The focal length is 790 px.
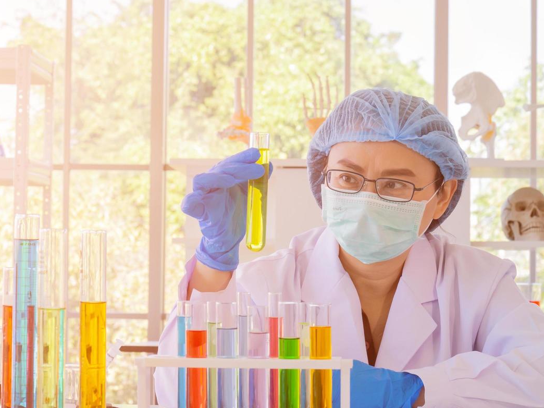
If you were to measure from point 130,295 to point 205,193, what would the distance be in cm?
248

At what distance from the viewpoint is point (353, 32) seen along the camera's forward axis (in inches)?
145

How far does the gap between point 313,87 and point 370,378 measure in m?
1.92

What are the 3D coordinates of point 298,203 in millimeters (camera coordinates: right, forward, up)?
(101, 3046, 2)

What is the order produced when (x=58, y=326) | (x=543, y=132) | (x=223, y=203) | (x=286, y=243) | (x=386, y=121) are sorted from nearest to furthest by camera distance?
(x=58, y=326) < (x=223, y=203) < (x=386, y=121) < (x=286, y=243) < (x=543, y=132)

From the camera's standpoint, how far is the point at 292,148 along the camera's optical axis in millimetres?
3725

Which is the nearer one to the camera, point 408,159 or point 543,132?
point 408,159

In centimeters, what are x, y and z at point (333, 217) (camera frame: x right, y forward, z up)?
(13, 174, -3)

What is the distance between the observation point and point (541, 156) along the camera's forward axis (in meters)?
3.61

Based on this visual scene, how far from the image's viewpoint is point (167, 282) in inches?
147

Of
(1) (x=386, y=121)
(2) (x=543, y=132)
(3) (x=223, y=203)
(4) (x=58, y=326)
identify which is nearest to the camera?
(4) (x=58, y=326)

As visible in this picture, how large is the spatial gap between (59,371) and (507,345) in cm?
95

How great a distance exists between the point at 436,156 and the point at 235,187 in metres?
0.54

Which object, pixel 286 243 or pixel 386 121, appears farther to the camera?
pixel 286 243

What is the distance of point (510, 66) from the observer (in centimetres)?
359

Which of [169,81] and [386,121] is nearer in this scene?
[386,121]

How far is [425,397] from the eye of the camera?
52.4 inches

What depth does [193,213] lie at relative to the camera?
1.43 m

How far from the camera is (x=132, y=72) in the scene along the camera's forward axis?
3783mm

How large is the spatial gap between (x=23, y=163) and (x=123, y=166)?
1.09 m

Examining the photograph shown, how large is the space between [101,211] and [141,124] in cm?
45

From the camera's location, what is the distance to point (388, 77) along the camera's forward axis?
367 cm

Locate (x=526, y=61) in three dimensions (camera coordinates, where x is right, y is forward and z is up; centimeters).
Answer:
(116, 359, 65)
